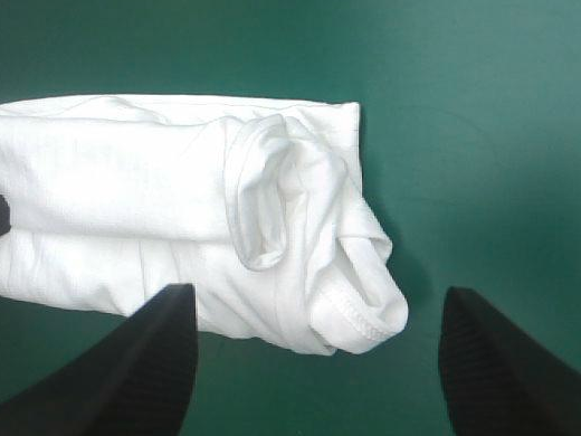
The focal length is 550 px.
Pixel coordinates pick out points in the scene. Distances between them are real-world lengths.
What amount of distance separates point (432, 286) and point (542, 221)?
2.10 inches

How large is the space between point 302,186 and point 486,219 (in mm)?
80

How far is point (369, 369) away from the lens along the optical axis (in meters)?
0.259

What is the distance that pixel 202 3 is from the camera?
28.6 cm

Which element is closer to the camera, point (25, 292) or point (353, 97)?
point (353, 97)

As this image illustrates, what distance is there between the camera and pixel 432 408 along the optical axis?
0.247 metres

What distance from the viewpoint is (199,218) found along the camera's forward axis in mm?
240

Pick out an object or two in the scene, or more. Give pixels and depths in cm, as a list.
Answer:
- T-shirt (292, 216): 24.2 cm

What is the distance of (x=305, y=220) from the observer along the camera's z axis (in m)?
0.241

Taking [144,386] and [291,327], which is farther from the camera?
[291,327]

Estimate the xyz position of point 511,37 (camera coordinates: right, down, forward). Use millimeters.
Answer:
(91, -74, 221)

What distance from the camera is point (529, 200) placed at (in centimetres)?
22.3

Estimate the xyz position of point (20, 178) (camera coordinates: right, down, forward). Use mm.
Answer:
(-143, -21, 301)

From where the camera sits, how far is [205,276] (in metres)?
0.262

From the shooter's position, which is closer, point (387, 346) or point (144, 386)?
point (144, 386)

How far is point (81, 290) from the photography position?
0.311m

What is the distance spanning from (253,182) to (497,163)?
0.339 ft

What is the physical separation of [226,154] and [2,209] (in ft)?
0.541
